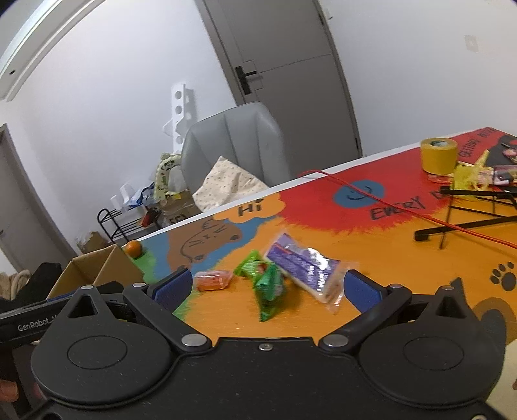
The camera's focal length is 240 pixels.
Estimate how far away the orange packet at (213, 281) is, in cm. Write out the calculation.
Physical size ≈ 2.9 cm
Opposite edges: (212, 270), (214, 290)
Apparent size = √((214 − 212)² + (290 − 270)²) = 20 px
Depth = focal length × physical size ÷ apparent size = 240 × 2.9 ÷ 20 = 34.8 cm
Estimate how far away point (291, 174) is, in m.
0.95
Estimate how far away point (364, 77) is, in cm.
130.6
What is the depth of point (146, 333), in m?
0.06
